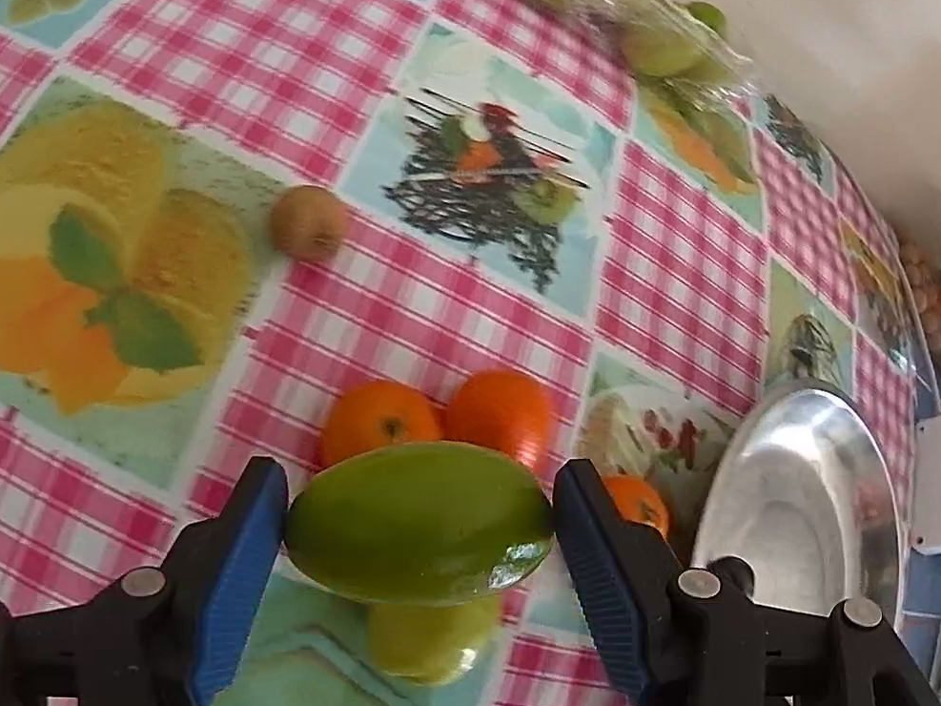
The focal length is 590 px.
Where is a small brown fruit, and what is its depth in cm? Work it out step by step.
Position in the image: (310, 221)
Endpoints: (274, 206), (342, 240)
Apparent size = √((342 - 274)² + (240 - 206)²) = 76 px
True size ≈ 2.5 cm
Depth = focal length × true size / apparent size = 590 × 2.5 / 76 = 19.4 cm
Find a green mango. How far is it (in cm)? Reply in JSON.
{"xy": [405, 523], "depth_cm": 10.3}
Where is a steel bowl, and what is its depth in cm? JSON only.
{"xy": [803, 501], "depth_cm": 26.6}
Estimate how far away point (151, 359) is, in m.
0.169
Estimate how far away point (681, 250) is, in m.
0.281
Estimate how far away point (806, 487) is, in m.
0.269
